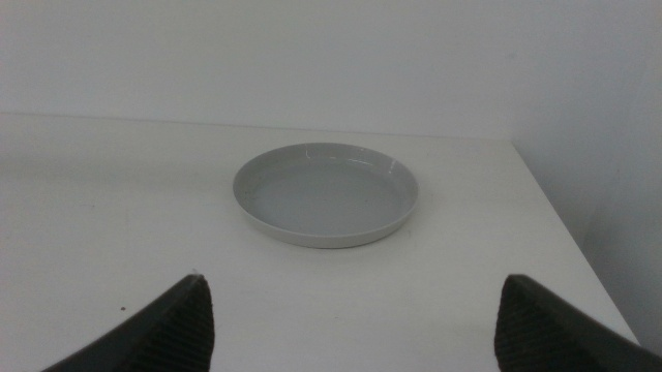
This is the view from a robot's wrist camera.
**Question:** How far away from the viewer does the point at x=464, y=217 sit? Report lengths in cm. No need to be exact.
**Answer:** 46cm.

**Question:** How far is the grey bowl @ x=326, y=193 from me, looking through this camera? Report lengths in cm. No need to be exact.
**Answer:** 48cm.

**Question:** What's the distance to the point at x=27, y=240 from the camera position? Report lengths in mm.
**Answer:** 396mm.

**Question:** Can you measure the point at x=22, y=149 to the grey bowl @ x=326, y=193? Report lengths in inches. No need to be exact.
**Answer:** 14in.

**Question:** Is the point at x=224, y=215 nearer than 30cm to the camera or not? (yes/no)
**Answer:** No.

